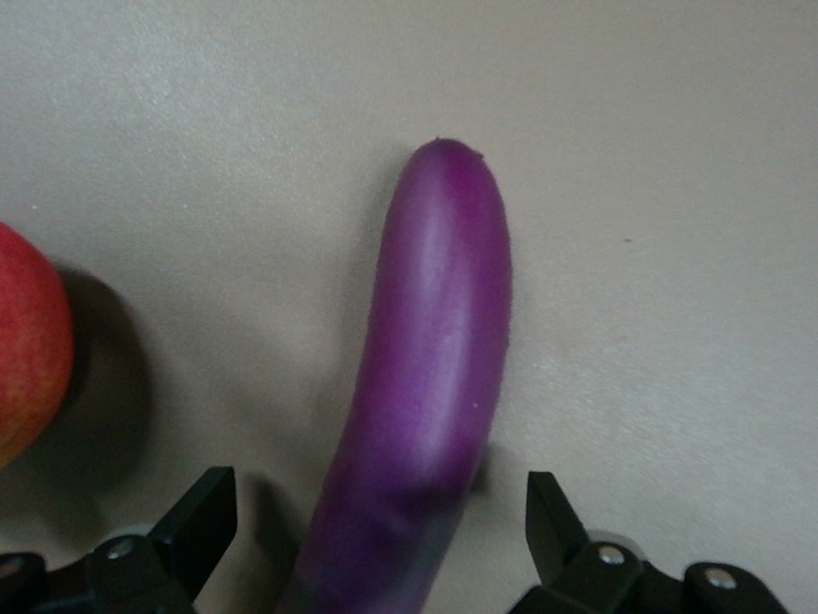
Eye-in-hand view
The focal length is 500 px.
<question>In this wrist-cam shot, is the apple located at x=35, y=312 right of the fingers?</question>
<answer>No</answer>
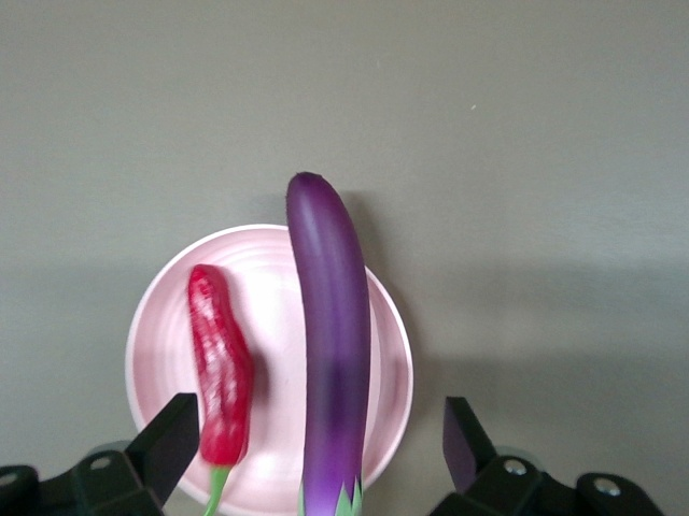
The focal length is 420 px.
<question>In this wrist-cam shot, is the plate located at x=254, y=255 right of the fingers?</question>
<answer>No</answer>
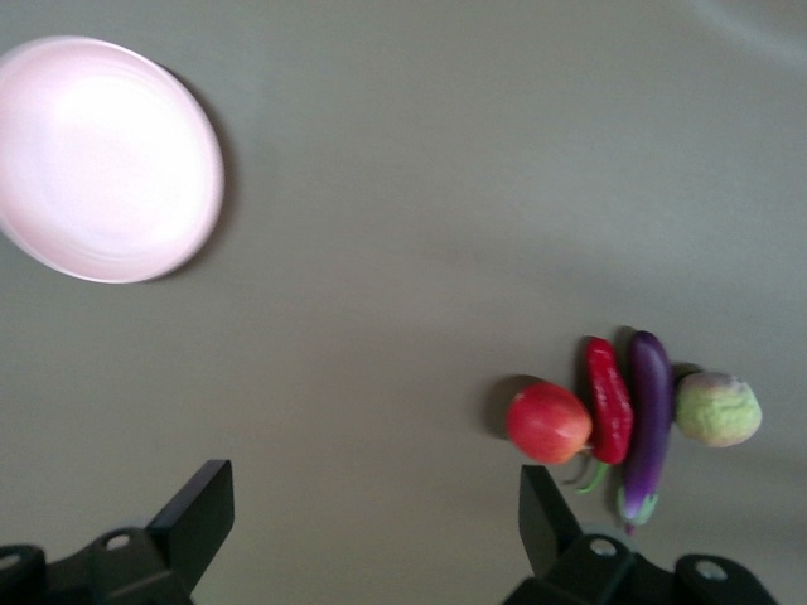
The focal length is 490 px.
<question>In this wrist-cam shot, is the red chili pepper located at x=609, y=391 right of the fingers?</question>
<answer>Yes</answer>
